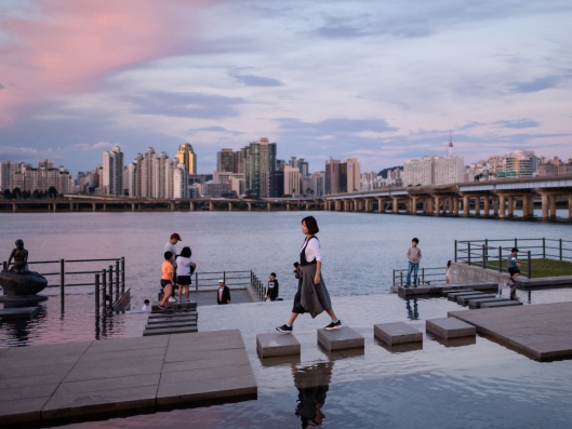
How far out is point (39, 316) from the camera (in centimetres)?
1324

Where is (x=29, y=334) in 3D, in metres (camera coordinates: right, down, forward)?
(-5.32, 2.50, 11.27)

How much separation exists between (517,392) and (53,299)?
44.2 ft

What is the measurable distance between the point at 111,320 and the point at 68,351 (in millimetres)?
3297

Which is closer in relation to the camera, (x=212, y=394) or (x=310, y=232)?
(x=212, y=394)

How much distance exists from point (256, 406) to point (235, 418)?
1.55ft

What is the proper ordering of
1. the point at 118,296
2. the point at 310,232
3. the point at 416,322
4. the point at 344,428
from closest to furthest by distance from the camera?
the point at 344,428 → the point at 310,232 → the point at 416,322 → the point at 118,296

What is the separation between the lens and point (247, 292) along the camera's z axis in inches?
1100

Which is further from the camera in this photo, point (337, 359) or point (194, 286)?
point (194, 286)

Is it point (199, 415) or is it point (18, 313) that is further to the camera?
point (18, 313)

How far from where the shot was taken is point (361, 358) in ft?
29.1

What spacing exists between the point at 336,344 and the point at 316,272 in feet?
4.24

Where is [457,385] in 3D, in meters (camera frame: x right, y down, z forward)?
(2.43, 2.42, 7.46)

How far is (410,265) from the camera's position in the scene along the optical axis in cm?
1812

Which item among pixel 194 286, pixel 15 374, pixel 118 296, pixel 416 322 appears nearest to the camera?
pixel 15 374

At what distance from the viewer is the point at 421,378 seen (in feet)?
25.5

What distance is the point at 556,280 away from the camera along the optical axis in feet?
55.0

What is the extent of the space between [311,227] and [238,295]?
18.4m

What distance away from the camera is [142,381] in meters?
7.54

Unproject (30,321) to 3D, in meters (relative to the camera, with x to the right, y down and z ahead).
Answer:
(-5.92, 2.49, 12.61)

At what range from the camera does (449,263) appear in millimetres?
25513

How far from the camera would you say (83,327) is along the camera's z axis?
11812mm

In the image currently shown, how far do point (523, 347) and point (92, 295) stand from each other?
12567 millimetres
